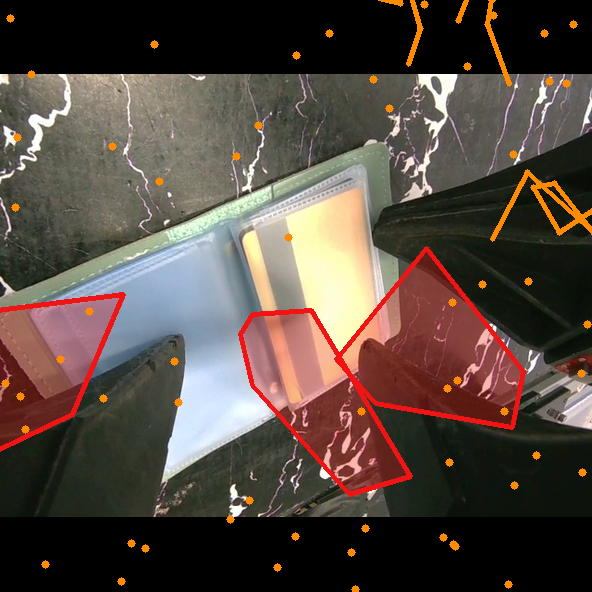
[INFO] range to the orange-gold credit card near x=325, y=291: 6.8 inches.
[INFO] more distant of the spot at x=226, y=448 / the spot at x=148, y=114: The spot at x=226, y=448.
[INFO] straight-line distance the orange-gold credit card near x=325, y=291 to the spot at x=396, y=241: 1.4 inches.
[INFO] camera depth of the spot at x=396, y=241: 6.4 inches.
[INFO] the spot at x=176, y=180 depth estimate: 5.1 inches.
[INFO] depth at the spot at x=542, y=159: 5.4 inches.
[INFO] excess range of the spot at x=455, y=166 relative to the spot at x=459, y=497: 5.6 inches.
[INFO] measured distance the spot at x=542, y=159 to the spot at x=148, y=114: 5.0 inches.
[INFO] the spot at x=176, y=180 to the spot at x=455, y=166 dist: 5.9 inches.
